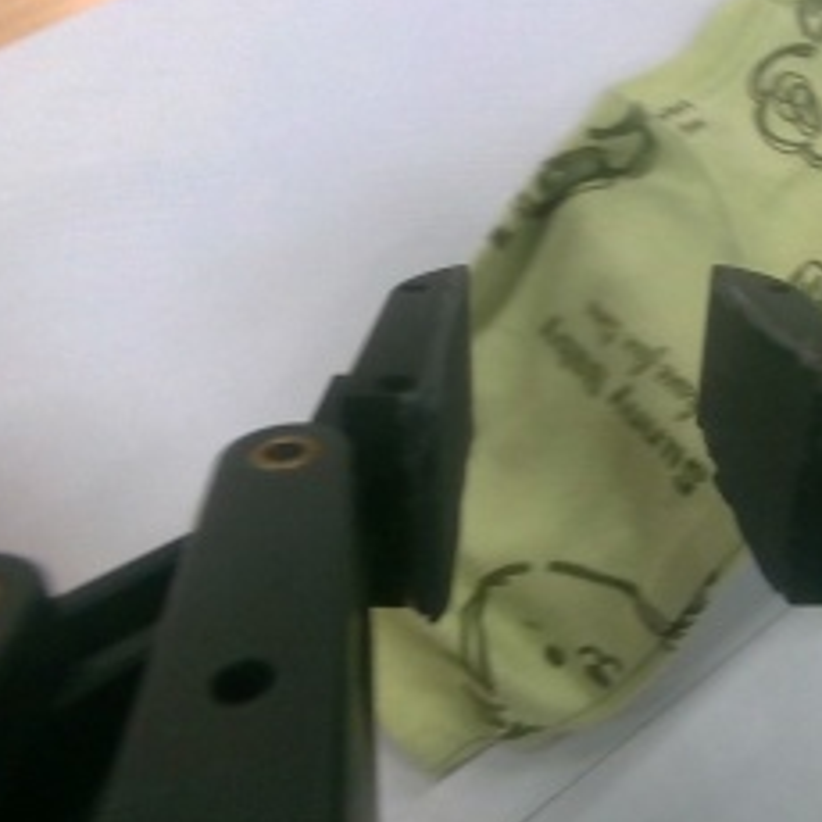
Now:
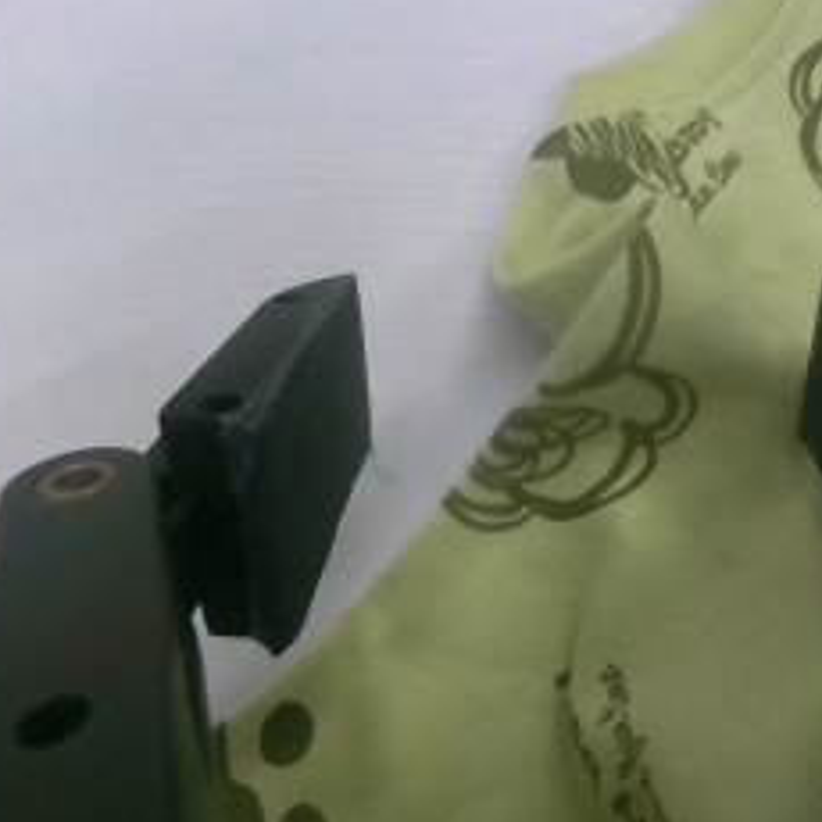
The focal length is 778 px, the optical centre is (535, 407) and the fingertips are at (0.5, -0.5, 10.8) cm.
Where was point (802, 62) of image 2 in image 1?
[756, 68]
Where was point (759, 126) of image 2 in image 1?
[724, 110]
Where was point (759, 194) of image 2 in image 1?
[720, 147]
